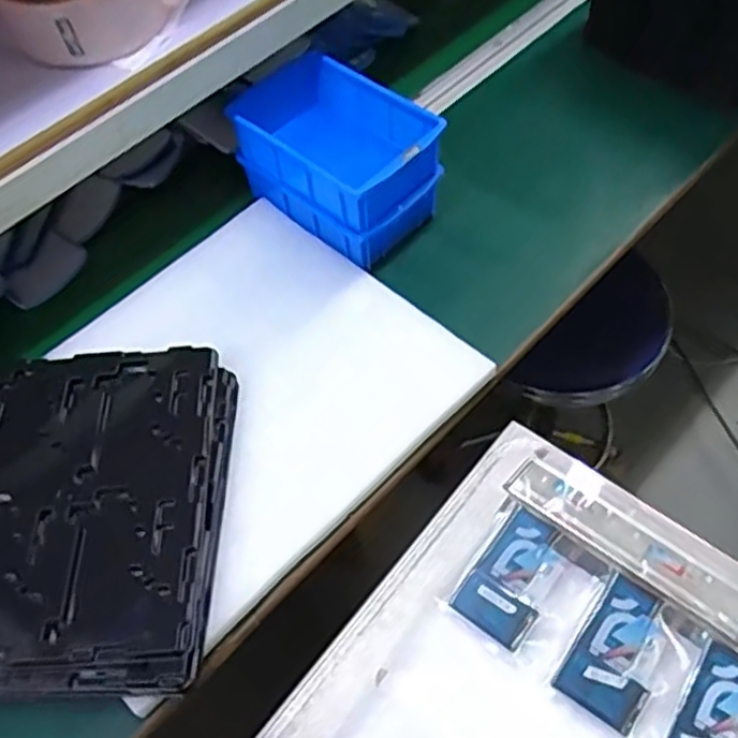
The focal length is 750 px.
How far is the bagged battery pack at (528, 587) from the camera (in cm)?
61.2
